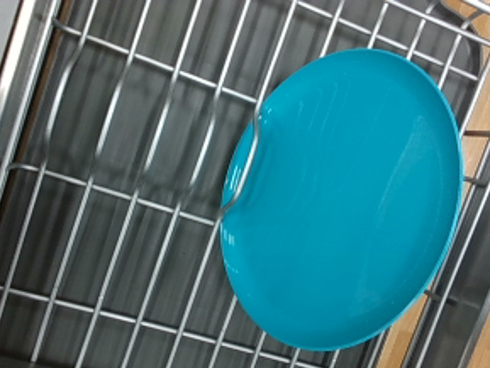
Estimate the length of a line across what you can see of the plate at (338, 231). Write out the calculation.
Actual span ≈ 16.9 cm
Opposite edges: (297, 345), (397, 57)
Span in the image = √((397 - 297)² + (345 - 57)²) = 305 px
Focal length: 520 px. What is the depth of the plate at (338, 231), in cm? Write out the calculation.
Depth = focal length × actual span / span in the image = 520 × 16.9 / 305 = 28.8 cm
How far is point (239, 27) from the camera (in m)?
0.361
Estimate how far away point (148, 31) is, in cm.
36.0
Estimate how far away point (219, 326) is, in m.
0.392
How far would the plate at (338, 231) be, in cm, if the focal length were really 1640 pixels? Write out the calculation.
Depth = focal length × actual span / span in the image = 1640 × 16.9 / 305 = 90.9 cm
